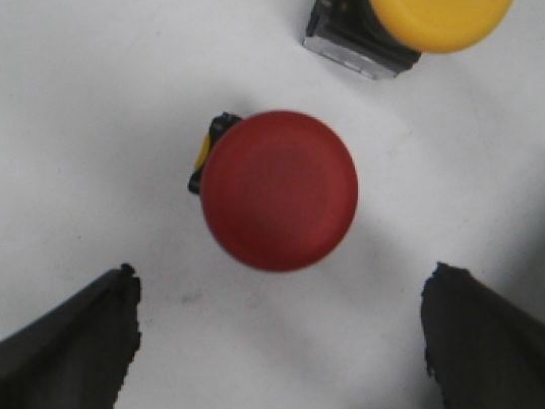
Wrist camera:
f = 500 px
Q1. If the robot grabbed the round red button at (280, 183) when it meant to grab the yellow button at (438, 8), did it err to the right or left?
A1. left

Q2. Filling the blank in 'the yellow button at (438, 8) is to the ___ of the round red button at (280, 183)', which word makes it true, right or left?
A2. right

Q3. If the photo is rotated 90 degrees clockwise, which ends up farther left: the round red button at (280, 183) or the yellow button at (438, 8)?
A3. the round red button

